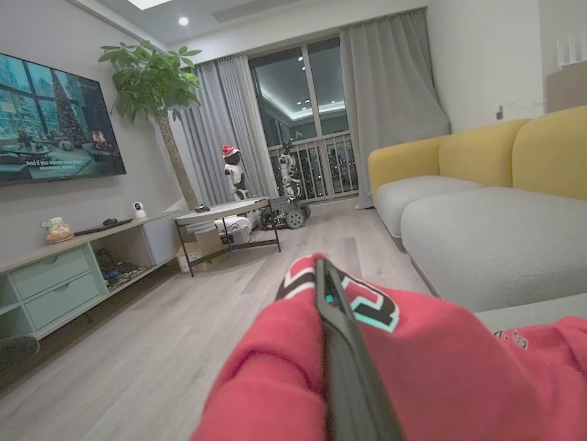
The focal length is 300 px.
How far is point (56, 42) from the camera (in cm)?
221.1
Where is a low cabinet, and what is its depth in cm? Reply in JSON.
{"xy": [44, 270], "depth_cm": 148.1}
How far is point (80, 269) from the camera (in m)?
1.65
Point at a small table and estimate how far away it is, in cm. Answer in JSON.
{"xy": [225, 212], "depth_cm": 223.1}
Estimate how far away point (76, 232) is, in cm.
203.7
